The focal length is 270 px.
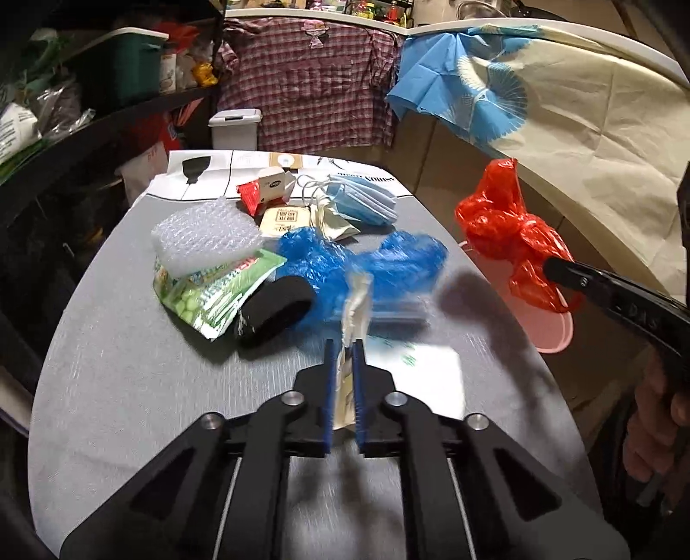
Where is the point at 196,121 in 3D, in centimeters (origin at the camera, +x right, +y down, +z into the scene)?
(-60.3, -64.4, 80.7)

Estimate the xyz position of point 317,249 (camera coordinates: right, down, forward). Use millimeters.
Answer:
(-27, -30, 253)

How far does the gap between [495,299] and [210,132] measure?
1.129 metres

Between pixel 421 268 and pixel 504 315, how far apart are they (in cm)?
13.1

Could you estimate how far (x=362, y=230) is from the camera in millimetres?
328

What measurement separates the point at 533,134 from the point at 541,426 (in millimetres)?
547

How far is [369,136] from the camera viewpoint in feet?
3.545

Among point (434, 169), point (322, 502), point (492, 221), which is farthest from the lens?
point (434, 169)

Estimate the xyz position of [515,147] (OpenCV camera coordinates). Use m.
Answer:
(0.367, -0.288, 0.432)

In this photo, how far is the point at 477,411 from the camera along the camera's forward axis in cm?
17.0

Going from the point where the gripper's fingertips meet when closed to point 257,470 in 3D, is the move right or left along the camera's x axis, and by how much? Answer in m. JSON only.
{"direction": "left", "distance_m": 0.020}

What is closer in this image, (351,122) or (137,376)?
(137,376)

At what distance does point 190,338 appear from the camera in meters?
0.179

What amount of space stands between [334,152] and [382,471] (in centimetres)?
130.0

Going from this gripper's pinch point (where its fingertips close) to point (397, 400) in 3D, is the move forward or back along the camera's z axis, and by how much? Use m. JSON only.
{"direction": "back", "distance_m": 0.056}

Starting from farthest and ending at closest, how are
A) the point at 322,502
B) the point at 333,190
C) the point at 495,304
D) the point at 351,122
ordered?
the point at 351,122 > the point at 333,190 > the point at 495,304 > the point at 322,502

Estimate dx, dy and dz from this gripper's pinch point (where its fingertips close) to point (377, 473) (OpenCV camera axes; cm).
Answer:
(2.0, 8.5, 0.2)

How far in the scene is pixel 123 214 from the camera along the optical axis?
418mm

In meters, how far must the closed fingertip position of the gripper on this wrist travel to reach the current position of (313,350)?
0.072

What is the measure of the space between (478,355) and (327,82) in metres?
1.170

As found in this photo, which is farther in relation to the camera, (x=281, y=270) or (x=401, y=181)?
(x=401, y=181)

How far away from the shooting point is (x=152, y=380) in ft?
0.477

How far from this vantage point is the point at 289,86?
0.884 m

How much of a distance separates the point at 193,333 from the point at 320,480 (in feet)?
0.471

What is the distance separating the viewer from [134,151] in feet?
1.340

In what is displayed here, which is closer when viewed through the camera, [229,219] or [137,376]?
[137,376]

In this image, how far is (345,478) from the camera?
127 mm
